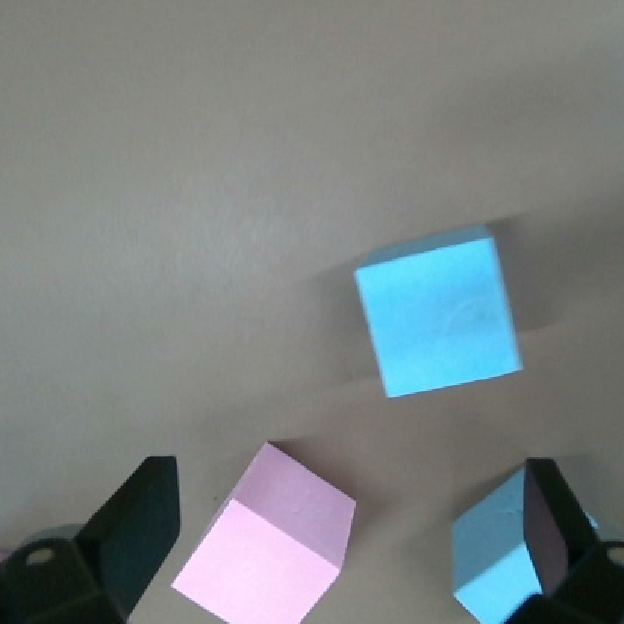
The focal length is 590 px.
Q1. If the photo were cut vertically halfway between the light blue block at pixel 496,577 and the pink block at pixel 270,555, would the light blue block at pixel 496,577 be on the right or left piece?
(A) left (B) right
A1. (B) right

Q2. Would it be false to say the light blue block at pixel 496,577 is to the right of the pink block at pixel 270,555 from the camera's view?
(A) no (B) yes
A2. (A) no

